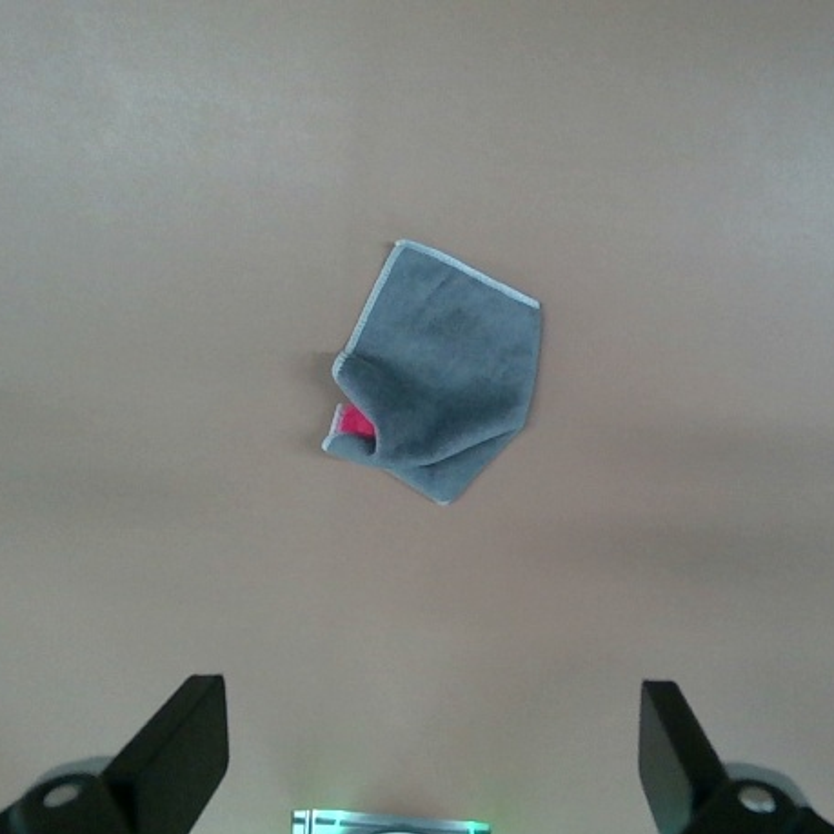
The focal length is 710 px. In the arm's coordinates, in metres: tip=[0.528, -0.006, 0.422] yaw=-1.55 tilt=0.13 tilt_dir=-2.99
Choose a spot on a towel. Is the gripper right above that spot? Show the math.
Towel: pixel (435, 371)
Spot straight below the gripper: (458, 386)
Offset right in the image ≈ -0.019 m
Offset up in the image ≈ 0.011 m
Image right, in the arm's axes = (cos(yaw), sin(yaw)) = (cos(-1.55), sin(-1.55)) = (0.021, -1.000)
Image up, in the arm's axes = (-sin(yaw), cos(yaw)) = (1.000, 0.021)
Move = offset right × image right + offset up × image up = -0.019 × (0.021, -1.000) + 0.011 × (1.000, 0.021) = (0.011, 0.019) m
Target = tip + move = (0.528, -0.006) + (0.011, 0.019) = (0.539, 0.013) m
Length of the move = √(0.011² + 0.019²) = 0.022 m
Lined up (within 0.02 m)? 0.022 ≥ 0.02, so no
